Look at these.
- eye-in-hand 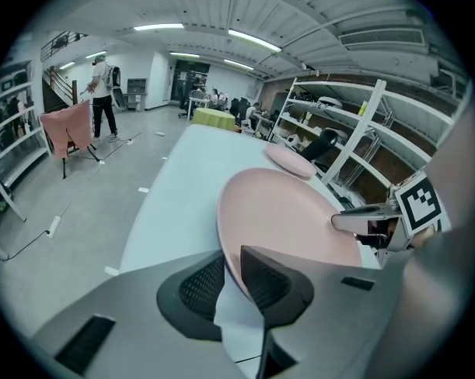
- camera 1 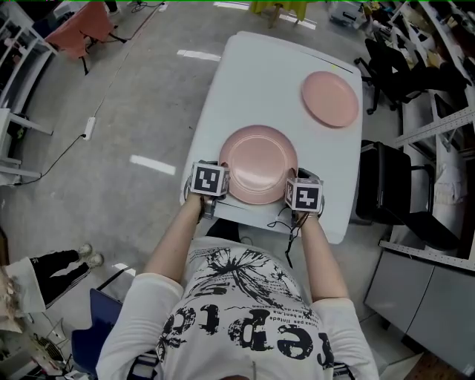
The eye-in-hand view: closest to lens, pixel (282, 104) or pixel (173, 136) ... Pixel (173, 136).
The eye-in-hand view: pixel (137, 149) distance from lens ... 5.0 feet.
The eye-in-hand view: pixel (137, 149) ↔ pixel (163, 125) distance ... 4.9 feet.
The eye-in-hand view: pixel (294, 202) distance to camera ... 0.8 feet.
